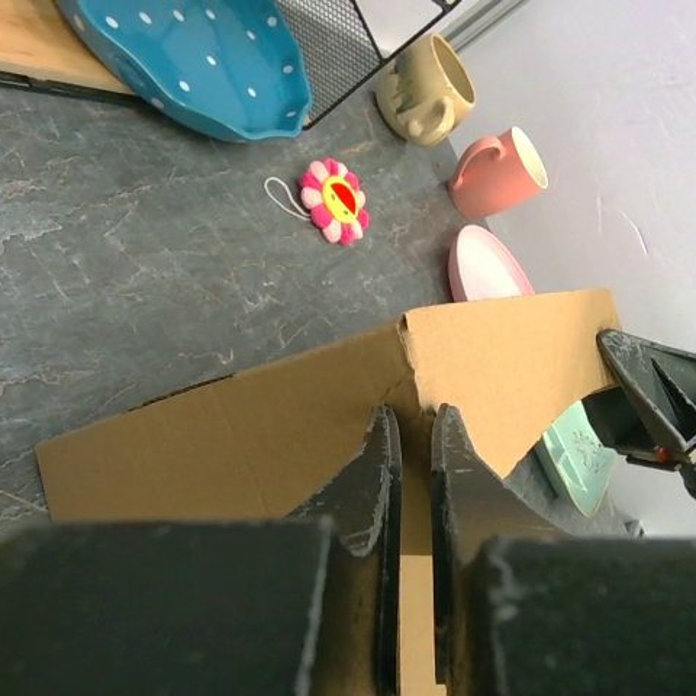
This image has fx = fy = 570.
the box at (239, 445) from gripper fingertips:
0.061 m.
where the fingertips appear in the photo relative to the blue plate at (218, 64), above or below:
Below.
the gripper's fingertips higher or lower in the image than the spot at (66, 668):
Higher.
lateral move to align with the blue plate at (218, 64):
Left 0.141 m.
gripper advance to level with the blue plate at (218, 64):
0.315 m.
